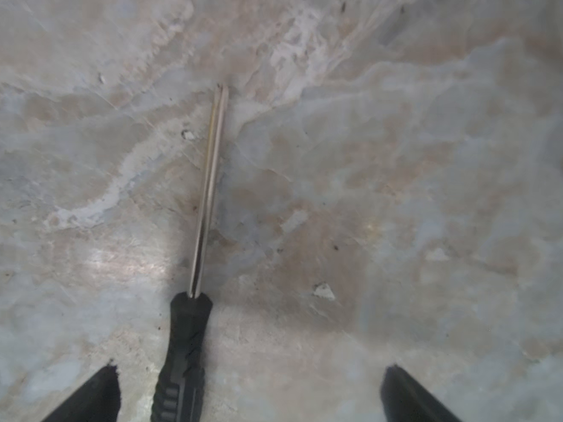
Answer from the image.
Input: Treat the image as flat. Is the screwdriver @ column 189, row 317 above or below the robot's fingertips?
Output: above
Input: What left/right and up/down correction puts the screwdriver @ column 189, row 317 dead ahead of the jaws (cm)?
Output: 2.3 centimeters left / 0.8 centimeters up
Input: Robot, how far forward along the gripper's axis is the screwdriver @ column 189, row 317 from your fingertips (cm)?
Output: 1.8 centimeters
